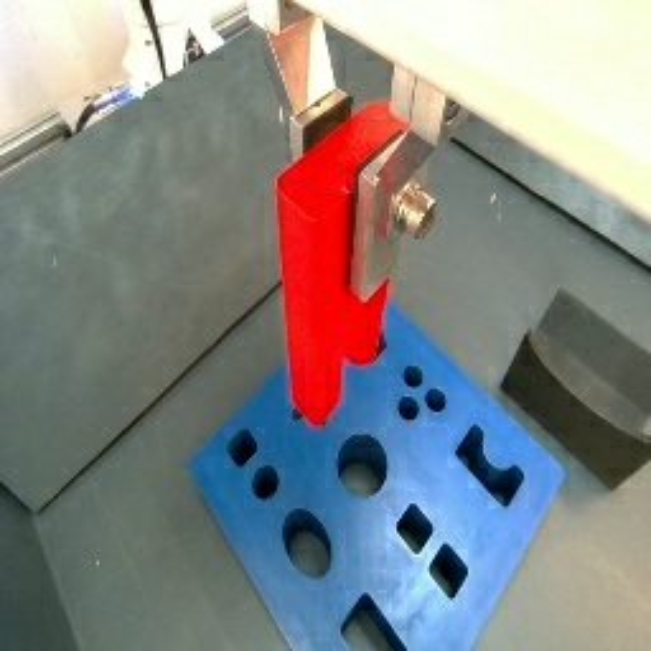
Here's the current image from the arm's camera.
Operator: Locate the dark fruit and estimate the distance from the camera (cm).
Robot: dark fruit not found
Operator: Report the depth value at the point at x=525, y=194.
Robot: 55.1cm
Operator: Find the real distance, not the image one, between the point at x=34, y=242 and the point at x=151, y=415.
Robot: 16.5cm
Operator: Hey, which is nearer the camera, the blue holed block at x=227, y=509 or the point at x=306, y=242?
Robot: the point at x=306, y=242
